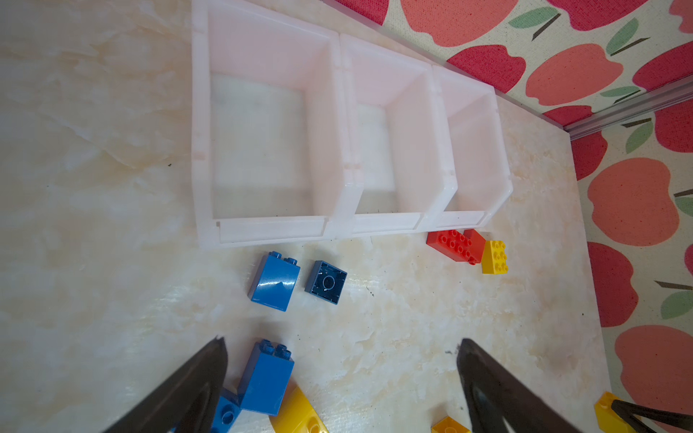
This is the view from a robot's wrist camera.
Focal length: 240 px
**Question:** In the camera image, which way should you move to go from the blue block seen at (273, 284) toward the yellow lego seen at (494, 257), left or right?
**Answer:** right

**Question:** Which side of the frame, left or right, would you cut away to lose the yellow lego seen at (494, 257) while keeping the blue block seen at (273, 284)?
**Answer:** right

